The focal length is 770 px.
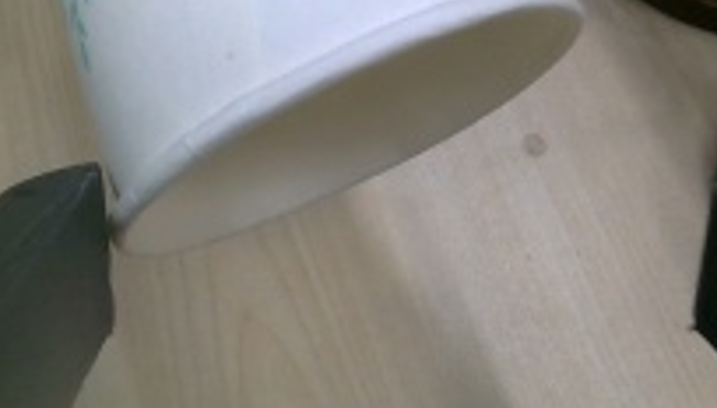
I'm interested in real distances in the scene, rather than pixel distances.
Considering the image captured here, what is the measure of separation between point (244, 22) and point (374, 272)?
4.52 inches

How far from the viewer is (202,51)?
7.5 cm

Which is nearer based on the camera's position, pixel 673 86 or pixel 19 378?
pixel 19 378

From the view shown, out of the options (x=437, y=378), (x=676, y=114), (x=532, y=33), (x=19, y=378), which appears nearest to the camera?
(x=19, y=378)

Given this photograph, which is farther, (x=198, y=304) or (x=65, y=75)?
(x=65, y=75)

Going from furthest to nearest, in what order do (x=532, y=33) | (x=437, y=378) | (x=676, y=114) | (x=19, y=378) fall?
(x=676, y=114) → (x=437, y=378) → (x=532, y=33) → (x=19, y=378)

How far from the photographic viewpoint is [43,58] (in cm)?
20.5

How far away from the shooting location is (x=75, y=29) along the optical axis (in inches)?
3.54

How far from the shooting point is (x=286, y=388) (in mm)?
174

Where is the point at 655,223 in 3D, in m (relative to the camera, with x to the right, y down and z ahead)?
(0.071, 0.004, 0.185)

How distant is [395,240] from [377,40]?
4.59 inches

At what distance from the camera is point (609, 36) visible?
20.2 cm

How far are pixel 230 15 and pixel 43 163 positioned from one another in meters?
0.138

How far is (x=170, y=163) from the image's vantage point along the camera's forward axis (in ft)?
0.251

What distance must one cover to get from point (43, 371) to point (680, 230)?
156mm

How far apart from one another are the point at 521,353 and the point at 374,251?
0.133ft

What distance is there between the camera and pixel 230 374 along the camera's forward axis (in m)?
0.175

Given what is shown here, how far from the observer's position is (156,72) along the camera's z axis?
0.078m

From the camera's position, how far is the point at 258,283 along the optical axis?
0.182 meters

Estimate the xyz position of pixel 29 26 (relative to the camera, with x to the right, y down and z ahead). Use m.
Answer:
(-0.092, -0.050, 0.209)

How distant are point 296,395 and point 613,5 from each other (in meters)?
0.131

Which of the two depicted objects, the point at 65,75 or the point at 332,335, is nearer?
the point at 332,335

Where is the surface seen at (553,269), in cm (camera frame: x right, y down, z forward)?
(4.6, 1.5, 18.2)
